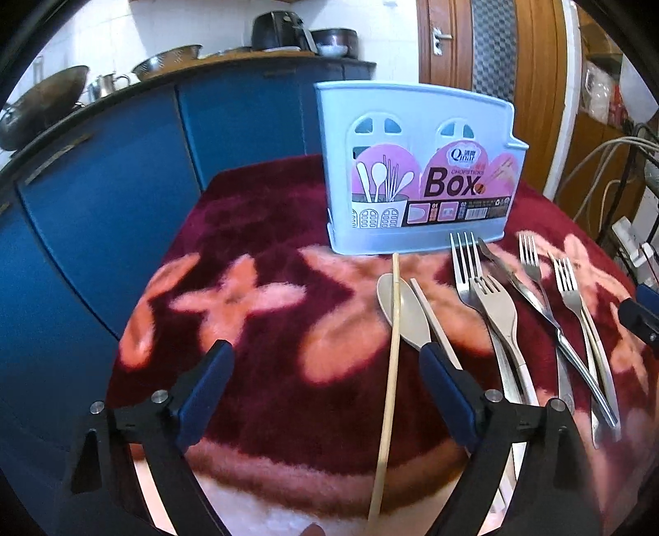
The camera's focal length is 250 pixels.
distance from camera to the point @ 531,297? 15.0 centimeters
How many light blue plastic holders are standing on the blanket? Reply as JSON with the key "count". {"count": 1}
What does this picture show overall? A two-jawed gripper faces a dark red floral blanket holding scattered cutlery, a wooden stick and a light blue plastic holder, with a kitchen behind.
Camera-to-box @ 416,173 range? 16.4 centimeters
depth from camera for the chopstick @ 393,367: 12.7 centimeters
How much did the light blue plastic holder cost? The photo doesn't show its price, so I can't tell.
